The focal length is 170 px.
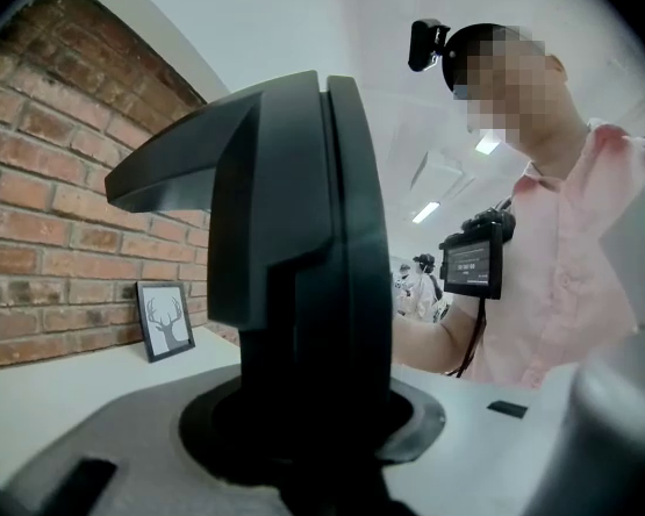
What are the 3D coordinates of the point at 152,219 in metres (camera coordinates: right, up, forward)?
(-0.418, 0.106, 0.321)

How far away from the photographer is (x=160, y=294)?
0.350m

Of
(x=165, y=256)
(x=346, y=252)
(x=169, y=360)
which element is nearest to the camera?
(x=346, y=252)

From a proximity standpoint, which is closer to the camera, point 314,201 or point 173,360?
point 314,201

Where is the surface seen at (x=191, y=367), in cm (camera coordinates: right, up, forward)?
(-33.3, -27.9, 32.6)

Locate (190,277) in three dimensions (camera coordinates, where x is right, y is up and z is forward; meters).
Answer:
(-0.425, -0.057, 0.471)

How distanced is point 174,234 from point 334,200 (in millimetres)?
537

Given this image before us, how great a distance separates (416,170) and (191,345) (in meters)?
3.372

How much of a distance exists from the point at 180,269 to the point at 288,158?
1.838 ft

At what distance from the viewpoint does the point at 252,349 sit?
0.058m

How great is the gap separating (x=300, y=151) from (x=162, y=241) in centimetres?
51.0

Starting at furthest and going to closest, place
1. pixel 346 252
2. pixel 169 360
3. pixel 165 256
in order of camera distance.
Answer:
pixel 165 256, pixel 169 360, pixel 346 252

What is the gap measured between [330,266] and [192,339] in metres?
0.567

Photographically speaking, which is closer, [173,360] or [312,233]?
[312,233]

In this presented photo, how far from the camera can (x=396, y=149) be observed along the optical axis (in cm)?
232.5

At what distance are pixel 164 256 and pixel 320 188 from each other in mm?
531

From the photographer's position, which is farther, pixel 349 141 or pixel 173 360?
pixel 173 360

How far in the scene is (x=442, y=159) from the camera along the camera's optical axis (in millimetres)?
2117

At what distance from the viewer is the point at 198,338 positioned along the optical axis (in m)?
0.456

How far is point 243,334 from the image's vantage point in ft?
0.193

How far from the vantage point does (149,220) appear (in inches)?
12.29

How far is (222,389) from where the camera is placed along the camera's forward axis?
56 millimetres

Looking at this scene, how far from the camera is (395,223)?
398.4cm
